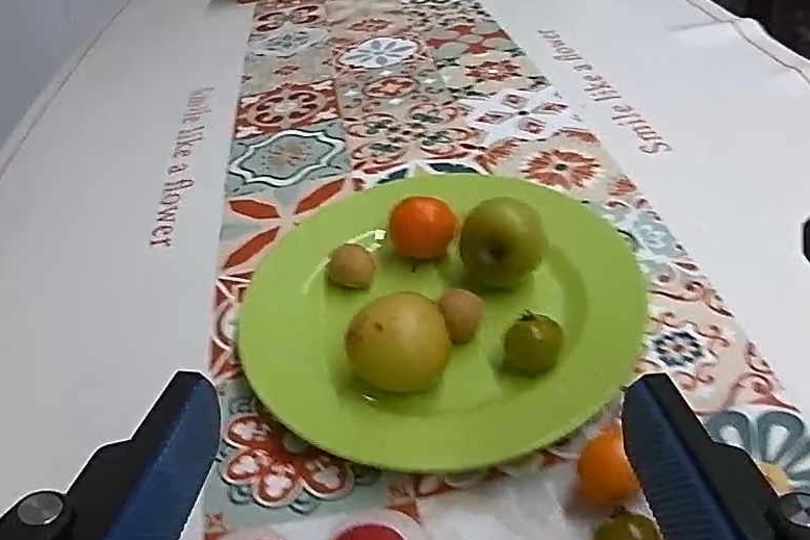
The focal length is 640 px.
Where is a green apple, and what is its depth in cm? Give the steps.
Position in the image: (504, 241)
Opposite edges: (490, 198), (512, 288)
Size in pixels = sqrt((512 - 490)**2 + (288 - 198)**2) = 93 px
Actual size ~ 5.0 cm
Depth = focal length * actual size / size in pixels = 640 * 5.0 / 93 = 34.4 cm
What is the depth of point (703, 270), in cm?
36.3
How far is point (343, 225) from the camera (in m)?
0.405
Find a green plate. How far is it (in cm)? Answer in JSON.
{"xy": [564, 392], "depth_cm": 28.5}
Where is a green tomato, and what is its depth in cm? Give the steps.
Position in the image: (533, 342)
Opposite edges: (533, 313), (533, 377)
Size in pixels = 377 - 313 = 64 px
Actual size ~ 3.1 cm
Depth = focal length * actual size / size in pixels = 640 * 3.1 / 64 = 31.0 cm
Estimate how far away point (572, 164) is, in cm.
46.6
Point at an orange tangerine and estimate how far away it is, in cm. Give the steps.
Position in the image: (424, 226)
Opposite edges: (413, 261), (430, 197)
Size in pixels = sqrt((430 - 413)**2 + (261 - 197)**2) = 66 px
Actual size ~ 3.9 cm
Depth = focal length * actual size / size in pixels = 640 * 3.9 / 66 = 37.8 cm
